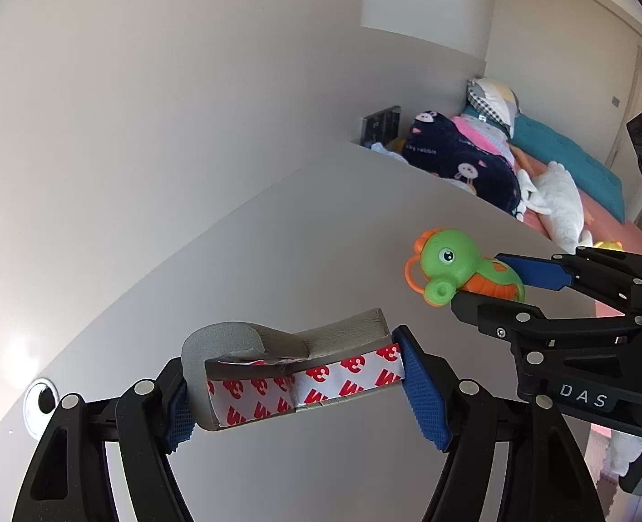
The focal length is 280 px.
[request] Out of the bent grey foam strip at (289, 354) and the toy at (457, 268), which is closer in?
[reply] the bent grey foam strip
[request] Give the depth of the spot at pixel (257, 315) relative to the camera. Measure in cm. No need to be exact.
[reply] approx. 24 cm
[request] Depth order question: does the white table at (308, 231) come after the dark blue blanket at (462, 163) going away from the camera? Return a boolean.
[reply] false
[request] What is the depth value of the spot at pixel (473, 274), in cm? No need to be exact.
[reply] approx. 13 cm
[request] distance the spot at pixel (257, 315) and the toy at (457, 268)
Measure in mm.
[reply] approx. 168 mm
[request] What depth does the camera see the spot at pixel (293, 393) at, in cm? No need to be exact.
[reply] approx. 10 cm
